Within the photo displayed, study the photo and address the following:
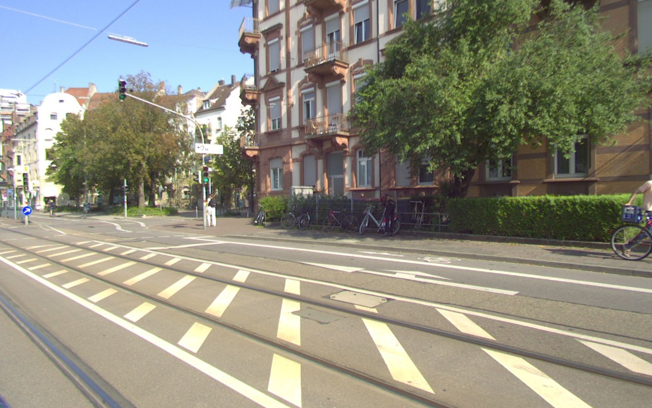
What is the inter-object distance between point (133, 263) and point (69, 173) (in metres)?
52.9

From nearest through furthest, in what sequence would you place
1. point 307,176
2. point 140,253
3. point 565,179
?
point 140,253
point 565,179
point 307,176

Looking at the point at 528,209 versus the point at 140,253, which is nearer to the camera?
the point at 528,209

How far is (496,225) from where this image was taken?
11644mm

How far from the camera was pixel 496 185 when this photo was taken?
16.5m

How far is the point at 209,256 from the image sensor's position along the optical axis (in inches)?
430

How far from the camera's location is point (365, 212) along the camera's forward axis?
1488 cm

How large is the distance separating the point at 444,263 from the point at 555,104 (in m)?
4.89

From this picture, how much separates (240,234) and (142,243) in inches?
156

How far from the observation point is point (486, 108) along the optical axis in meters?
10.9

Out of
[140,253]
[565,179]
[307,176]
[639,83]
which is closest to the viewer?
[639,83]

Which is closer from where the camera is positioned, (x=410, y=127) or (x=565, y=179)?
(x=410, y=127)

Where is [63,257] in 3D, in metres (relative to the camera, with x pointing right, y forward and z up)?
(-7.19, 11.10, -1.44)

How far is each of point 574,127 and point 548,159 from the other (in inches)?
239

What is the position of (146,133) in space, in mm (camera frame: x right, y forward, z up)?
(-17480, 39360, 6696)

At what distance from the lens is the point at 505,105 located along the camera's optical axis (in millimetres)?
10086

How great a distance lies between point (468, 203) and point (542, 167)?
16.9 feet

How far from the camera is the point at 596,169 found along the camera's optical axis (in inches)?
559

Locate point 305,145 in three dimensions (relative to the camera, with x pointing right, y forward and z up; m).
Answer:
(-1.24, 24.12, 3.37)

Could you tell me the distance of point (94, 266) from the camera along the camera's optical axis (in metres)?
9.49

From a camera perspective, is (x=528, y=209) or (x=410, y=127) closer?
(x=528, y=209)

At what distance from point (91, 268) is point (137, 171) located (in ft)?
108

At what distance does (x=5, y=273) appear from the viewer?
8782 millimetres
